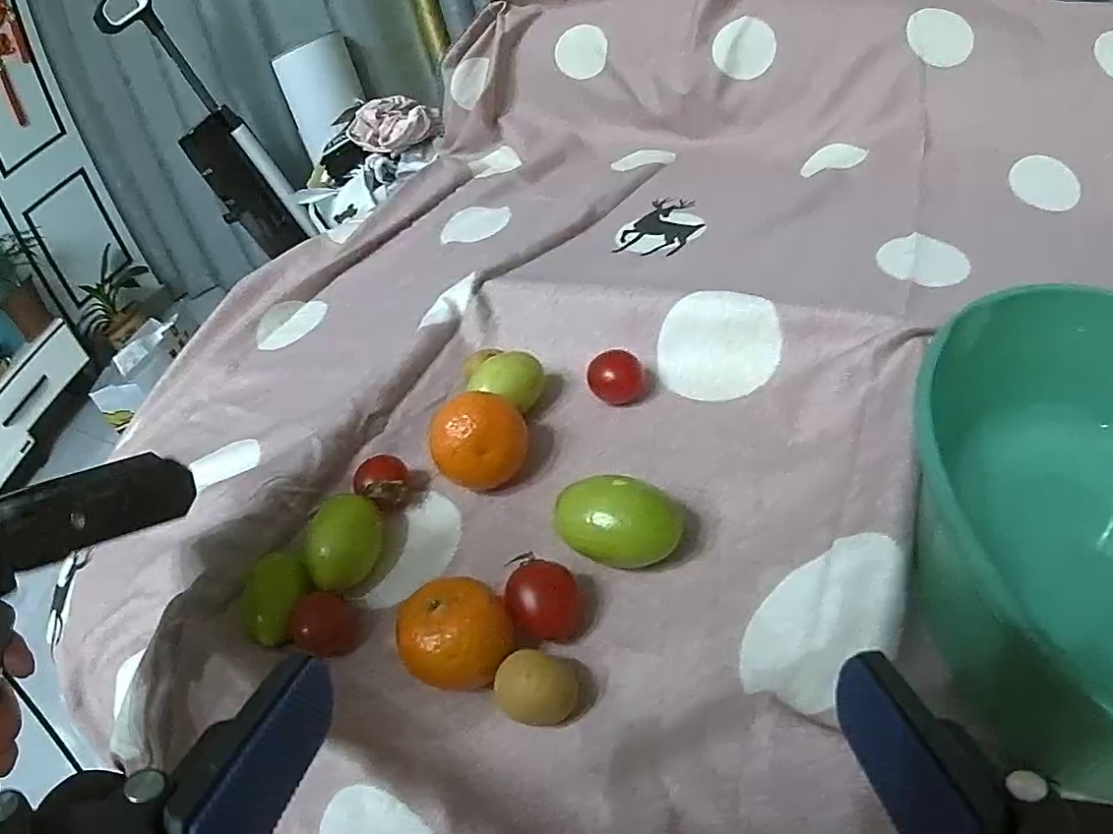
For the green bowl seen at <1088, 590>, the stationary target, which direction must the small red tomato seen at <541, 595> be moved horizontally in the image?
right
if the fingers only open to 60 mm, is the green fruit seen at <618, 519> narrow enough for them? Reply YES or NO.
YES.
I'm curious, is the small red tomato seen at <541, 595> narrower than 20 mm? Reply YES or NO.
NO.
Toward which side of the frame must the green fruit seen at <618, 519> be moved to get to the green bowl seen at <1088, 590>? Say left or right.
right
